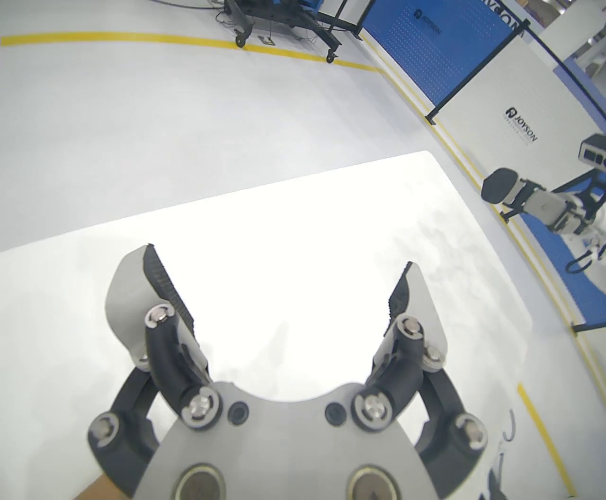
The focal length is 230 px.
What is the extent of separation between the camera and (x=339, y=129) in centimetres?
167.7

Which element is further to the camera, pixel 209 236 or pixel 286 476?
pixel 209 236

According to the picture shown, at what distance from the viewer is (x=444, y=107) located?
2498 mm

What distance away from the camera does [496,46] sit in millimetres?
1913

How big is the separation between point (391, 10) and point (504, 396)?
388.6 cm

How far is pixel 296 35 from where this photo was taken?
6.795ft

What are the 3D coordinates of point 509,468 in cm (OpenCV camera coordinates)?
(125.9, 122.7, 110.3)

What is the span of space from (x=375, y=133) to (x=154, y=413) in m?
2.23

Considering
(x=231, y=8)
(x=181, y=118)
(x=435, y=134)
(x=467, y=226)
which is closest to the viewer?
(x=467, y=226)

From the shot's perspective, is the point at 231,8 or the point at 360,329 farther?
the point at 231,8

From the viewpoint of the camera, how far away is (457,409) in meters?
0.07

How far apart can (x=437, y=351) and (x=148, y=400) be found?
10.9 centimetres

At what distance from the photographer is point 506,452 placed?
44.77 inches

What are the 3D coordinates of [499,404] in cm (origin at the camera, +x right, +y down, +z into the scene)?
(41.2, 29.5, 40.7)

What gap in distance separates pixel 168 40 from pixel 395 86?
8.343ft

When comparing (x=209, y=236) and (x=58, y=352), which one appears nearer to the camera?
(x=58, y=352)

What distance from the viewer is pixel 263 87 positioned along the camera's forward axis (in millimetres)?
1492

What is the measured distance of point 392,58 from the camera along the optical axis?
2714 millimetres

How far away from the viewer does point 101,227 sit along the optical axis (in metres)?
0.22

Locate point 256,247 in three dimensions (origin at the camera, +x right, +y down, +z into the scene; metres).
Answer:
(-0.043, -0.008, 0.292)

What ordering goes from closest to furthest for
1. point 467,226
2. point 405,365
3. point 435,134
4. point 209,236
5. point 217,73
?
1. point 405,365
2. point 209,236
3. point 467,226
4. point 217,73
5. point 435,134

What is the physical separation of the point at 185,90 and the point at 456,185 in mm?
2492

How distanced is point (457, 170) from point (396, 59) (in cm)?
161.9
